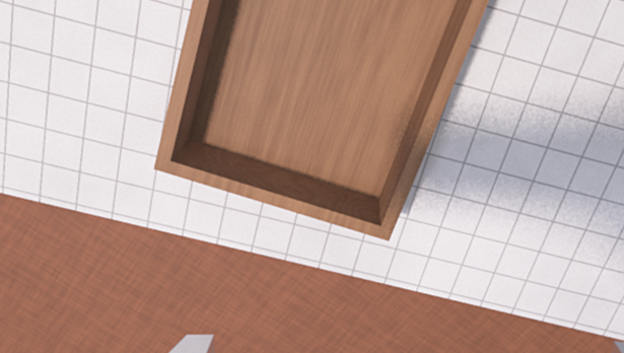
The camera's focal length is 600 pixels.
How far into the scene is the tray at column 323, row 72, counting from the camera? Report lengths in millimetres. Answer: 214 millimetres.
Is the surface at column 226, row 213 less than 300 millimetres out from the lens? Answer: Yes.
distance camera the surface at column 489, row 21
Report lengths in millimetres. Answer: 207 millimetres.
